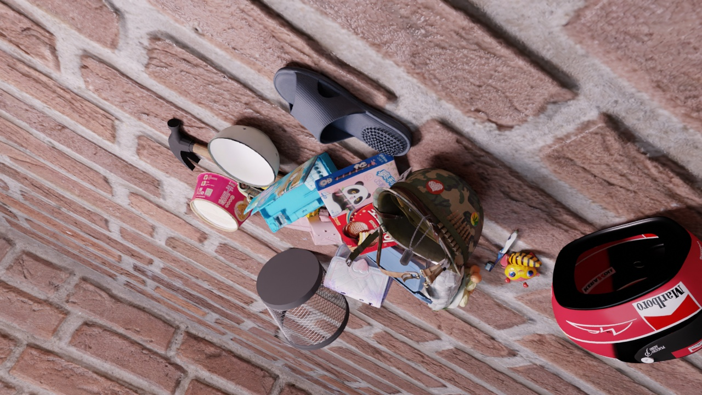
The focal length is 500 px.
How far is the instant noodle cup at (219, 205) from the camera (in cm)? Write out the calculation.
Edges: (189, 202), (248, 202)
True span ≈ 15.3 cm
Span in pixels = 248 − 189 = 59 px
Distance from the camera = focal length × true span / span in pixels = 500 × 15.3 / 59 = 129.7 cm
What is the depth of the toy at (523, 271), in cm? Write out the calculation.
Edges: (500, 262), (542, 263)
True span ≈ 8.7 cm
Span in pixels = √((542 − 500)² + (263 − 262)²) = 42 px
Distance from the camera = focal length × true span / span in pixels = 500 × 8.7 / 42 = 103.6 cm
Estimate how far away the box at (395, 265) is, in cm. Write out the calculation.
Edges: (366, 254), (432, 302)
True span ≈ 18.6 cm
Span in pixels = √((432 − 366)² + (302 − 254)²) = 82 px
Distance from the camera = focal length × true span / span in pixels = 500 × 18.6 / 82 = 113.4 cm
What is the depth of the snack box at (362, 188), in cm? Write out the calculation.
Edges: (322, 201), (397, 168)
True span ≈ 15.4 cm
Span in pixels = √((397 − 322)² + (201 − 168)²) = 82 px
Distance from the camera = focal length × true span / span in pixels = 500 × 15.4 / 82 = 93.9 cm
